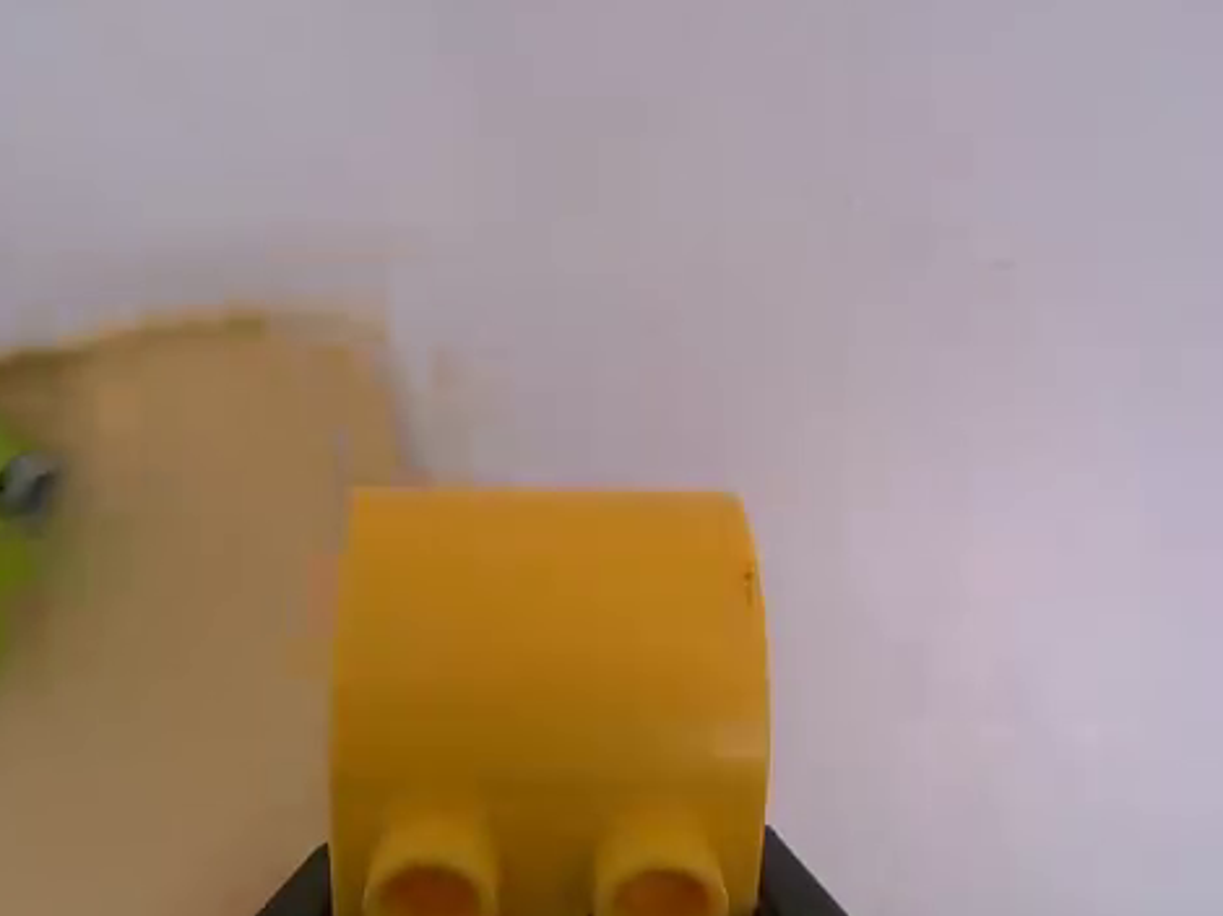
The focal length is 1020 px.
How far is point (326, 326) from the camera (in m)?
0.234
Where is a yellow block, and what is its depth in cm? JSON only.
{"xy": [552, 706], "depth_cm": 7.4}
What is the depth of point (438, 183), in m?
0.232
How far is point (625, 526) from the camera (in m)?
0.084
